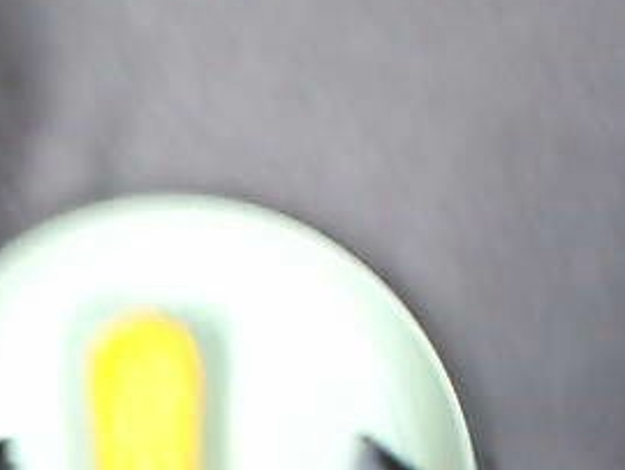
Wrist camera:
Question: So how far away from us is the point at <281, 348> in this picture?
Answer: 387mm.

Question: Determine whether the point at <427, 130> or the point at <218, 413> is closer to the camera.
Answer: The point at <218, 413>.

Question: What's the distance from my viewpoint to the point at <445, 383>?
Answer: 365mm.

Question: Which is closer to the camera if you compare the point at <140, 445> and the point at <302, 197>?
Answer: The point at <140, 445>.

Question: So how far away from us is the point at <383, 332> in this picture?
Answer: 379mm.

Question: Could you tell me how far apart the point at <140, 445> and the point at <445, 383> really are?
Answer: 107mm.

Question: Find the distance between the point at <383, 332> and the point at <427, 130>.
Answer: 99mm.

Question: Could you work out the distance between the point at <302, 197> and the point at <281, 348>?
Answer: 67mm.

